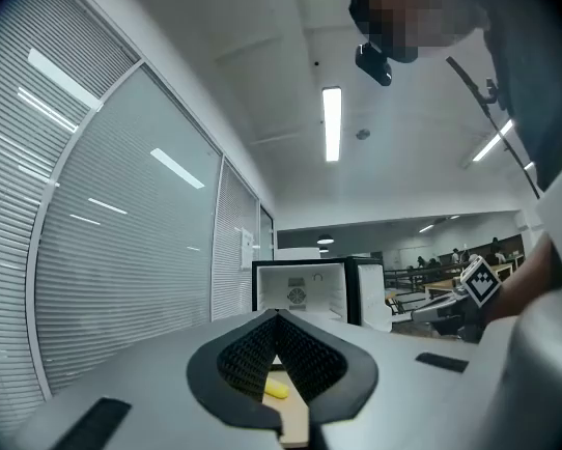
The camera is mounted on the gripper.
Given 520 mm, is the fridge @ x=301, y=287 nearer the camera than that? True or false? false
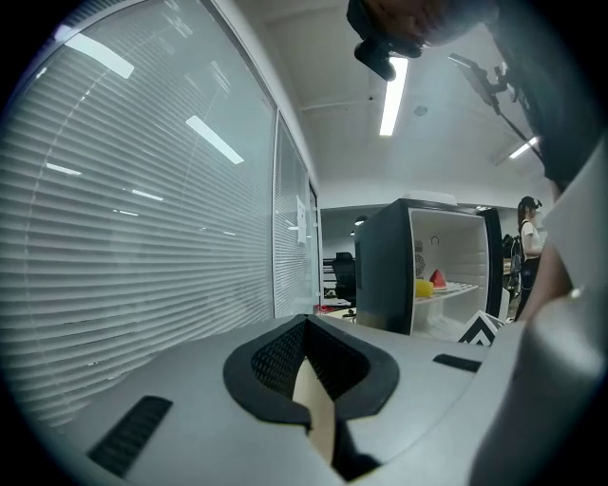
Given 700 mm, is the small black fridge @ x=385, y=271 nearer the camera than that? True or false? true
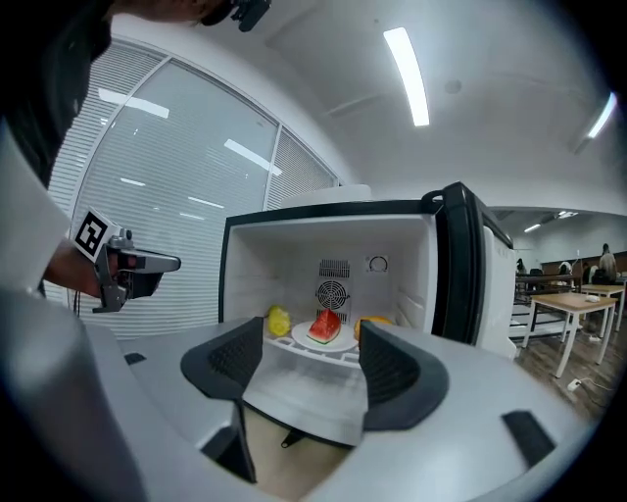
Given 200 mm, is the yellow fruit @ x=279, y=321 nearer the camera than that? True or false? false
